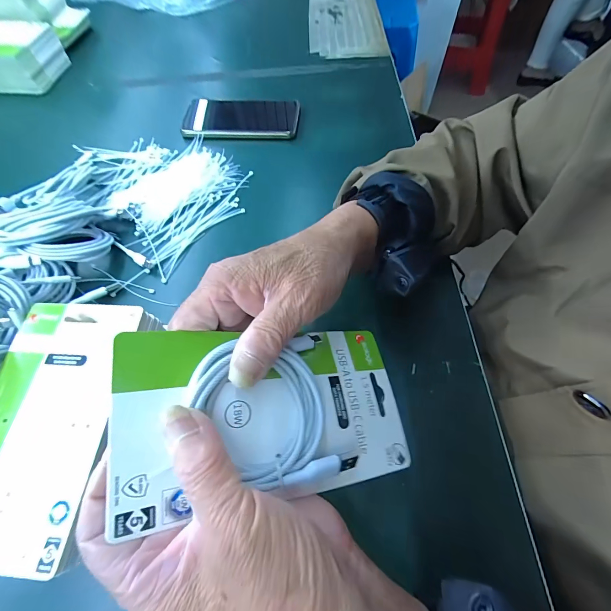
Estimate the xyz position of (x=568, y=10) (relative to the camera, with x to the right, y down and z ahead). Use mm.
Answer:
(1052, -1178, 1275)

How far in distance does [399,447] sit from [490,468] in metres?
0.09

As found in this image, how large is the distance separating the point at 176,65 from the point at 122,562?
0.79m

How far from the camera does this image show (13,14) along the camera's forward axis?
1.728 feet

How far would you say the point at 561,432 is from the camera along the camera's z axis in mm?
226

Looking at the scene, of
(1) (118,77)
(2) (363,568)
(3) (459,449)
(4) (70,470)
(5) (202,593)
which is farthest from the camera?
(1) (118,77)

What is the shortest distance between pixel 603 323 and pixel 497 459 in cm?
12.4

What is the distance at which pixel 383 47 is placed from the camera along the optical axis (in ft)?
1.72

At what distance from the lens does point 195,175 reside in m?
0.41

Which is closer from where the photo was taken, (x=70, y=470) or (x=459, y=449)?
(x=70, y=470)

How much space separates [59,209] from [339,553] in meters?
0.42

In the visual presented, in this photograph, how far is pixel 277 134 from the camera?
1.435ft

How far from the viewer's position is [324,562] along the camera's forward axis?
13.5 centimetres

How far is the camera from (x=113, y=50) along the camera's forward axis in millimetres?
620

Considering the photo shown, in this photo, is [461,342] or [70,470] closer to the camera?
[70,470]

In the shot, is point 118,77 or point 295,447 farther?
point 118,77

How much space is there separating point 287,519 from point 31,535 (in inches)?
6.89

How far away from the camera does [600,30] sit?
54.66 inches

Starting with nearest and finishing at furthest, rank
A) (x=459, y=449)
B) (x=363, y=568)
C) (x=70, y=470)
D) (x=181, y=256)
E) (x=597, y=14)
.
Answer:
(x=363, y=568) → (x=70, y=470) → (x=459, y=449) → (x=181, y=256) → (x=597, y=14)

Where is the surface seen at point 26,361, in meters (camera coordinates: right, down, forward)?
(-0.233, 0.047, 0.266)

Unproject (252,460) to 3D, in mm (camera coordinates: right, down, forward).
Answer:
(-29, 86, 177)

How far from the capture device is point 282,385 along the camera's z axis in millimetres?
197

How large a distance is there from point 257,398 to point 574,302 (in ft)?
0.82
